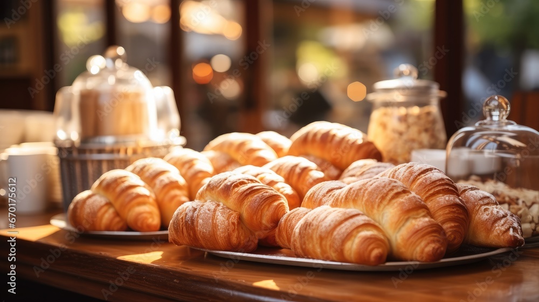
**Question:** Would a ruler show the jar of granola at (406, 116) as wider than 0.7 feet?
**Answer:** Nope

**Question:** Which is of larger size, the white serving plate at (388, 266) or the wire basket at (99, 162)?
**Answer:** The white serving plate

**Question:** how big is the croissant at (388, 214) lengthwise
I need it in feet.
**Answer:** 0.5 feet

**Question:** Measure the width of the glass cloche at (110, 122) from the image. I need it in feet.
**Answer:** 0.6 feet

**Question:** Distance between the jar of granola at (406, 116) and the croissant at (388, 214) please
I need it in feet.
**Answer:** 1.3 feet

**Question:** Tell me the distance between the camera and the jar of granola at (406, 116). I need it in feet.
**Answer:** 4.0 feet

